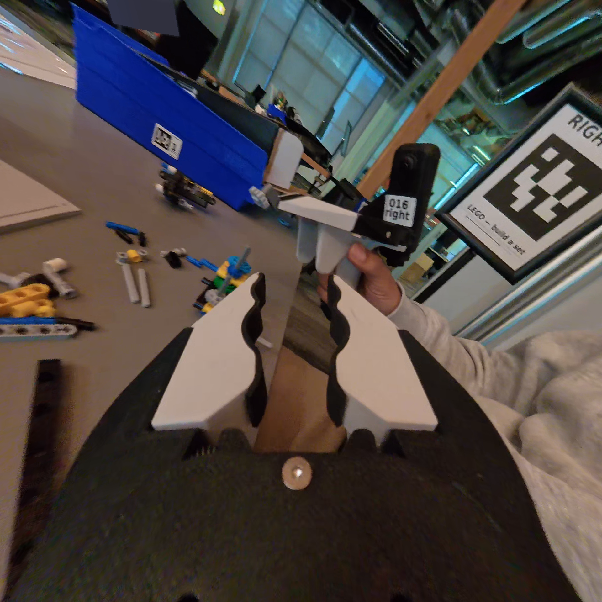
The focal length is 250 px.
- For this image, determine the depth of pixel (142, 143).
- about 38.4 cm
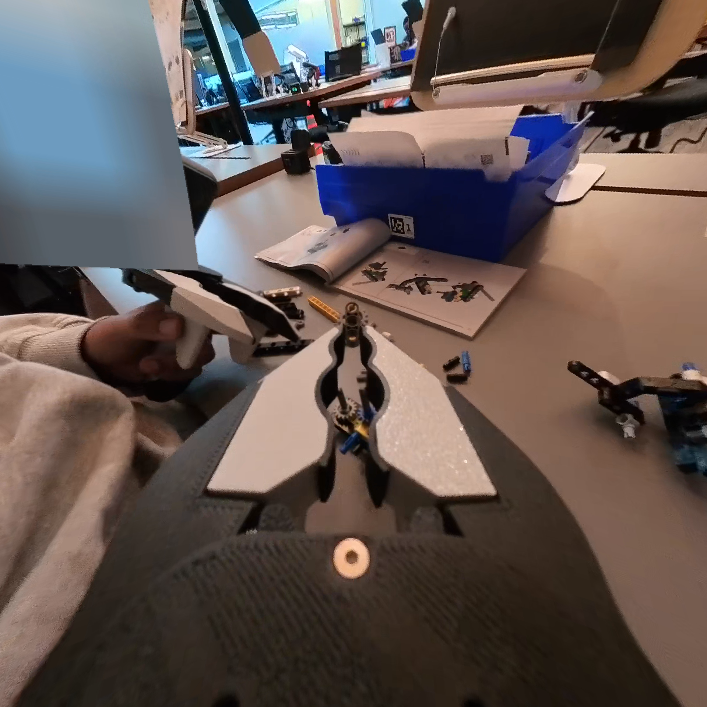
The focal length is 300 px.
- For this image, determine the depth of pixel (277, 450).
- about 7.3 cm
